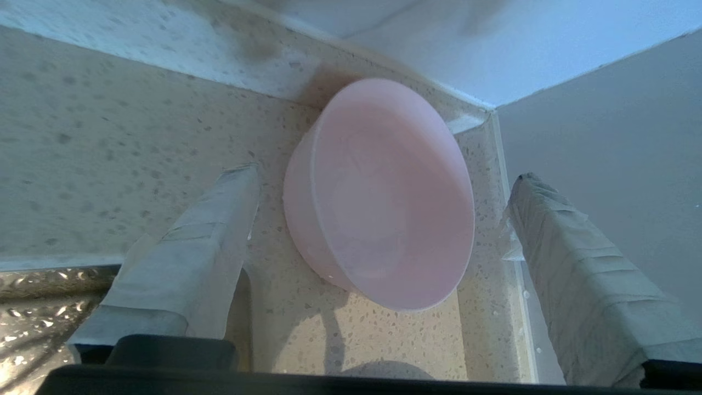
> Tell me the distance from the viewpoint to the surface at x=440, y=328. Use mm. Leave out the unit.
271
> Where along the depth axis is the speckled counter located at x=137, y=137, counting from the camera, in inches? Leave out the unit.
6.2
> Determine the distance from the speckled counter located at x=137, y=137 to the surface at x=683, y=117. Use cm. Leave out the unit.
29.5
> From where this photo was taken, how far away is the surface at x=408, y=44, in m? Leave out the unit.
0.196
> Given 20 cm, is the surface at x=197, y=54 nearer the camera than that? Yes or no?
yes
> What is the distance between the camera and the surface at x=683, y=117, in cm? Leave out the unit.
20.6
